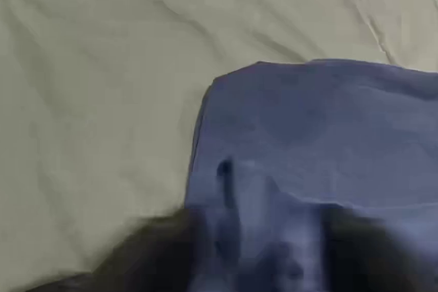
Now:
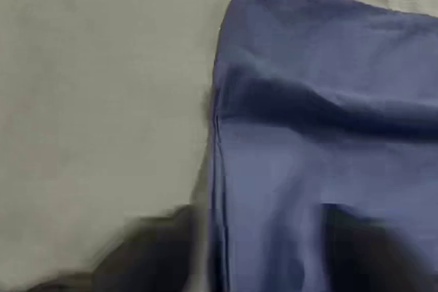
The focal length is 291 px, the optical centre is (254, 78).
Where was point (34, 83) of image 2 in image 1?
out of view
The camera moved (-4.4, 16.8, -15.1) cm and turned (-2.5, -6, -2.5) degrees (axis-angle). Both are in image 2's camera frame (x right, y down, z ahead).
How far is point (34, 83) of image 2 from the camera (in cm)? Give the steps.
Match in image 1: out of view, so can't triangulate
Depth ~ 18.7 cm
